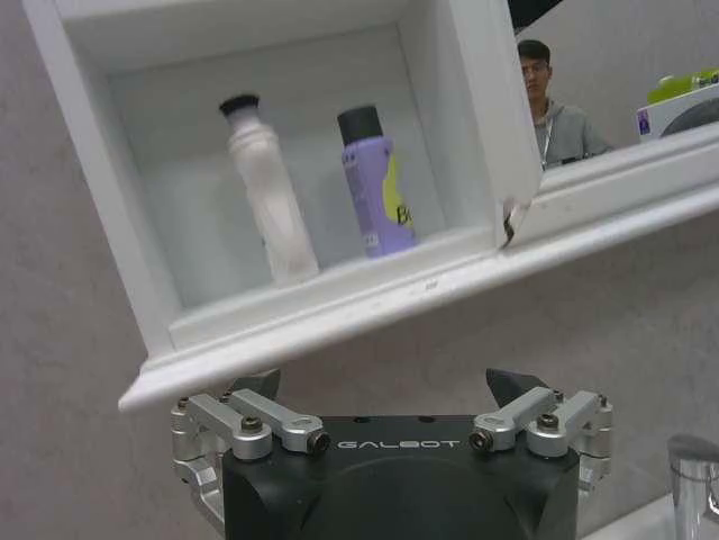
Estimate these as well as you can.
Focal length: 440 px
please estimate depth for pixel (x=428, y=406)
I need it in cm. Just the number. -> 46.8
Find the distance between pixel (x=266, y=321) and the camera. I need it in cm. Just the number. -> 32.4
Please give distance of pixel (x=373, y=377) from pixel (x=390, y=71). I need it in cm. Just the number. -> 30.3
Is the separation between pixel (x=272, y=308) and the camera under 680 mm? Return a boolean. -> True
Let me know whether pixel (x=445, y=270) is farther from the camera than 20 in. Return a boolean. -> False
